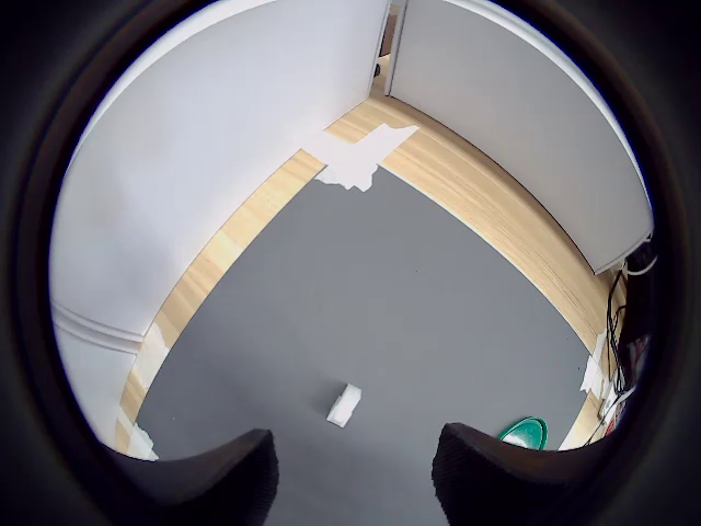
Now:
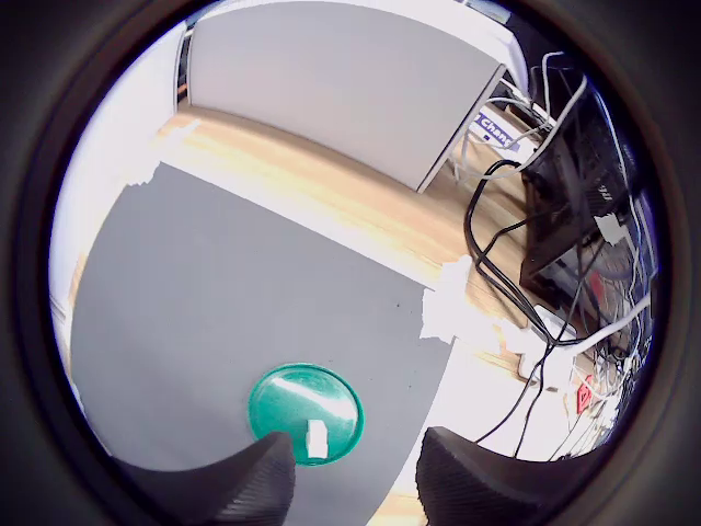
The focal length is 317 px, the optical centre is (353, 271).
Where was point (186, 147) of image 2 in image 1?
[415, 159]
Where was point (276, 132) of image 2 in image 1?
[512, 180]
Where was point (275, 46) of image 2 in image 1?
[544, 103]
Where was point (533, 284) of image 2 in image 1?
[622, 351]
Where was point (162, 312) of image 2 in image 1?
[415, 380]
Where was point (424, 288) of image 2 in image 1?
[589, 354]
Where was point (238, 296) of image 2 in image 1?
[499, 364]
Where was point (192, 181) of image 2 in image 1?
[442, 215]
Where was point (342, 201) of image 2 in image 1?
[564, 277]
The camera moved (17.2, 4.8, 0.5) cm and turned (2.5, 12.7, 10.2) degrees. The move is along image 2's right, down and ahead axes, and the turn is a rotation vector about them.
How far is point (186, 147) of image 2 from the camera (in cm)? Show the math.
Same point in image 1: (415, 159)
Lens distortion: too large to triangulate
Depth ≈ 27.1 cm
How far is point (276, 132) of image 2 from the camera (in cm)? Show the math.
Same point in image 1: (512, 180)
Lens distortion: too large to triangulate
Depth ≈ 30.1 cm
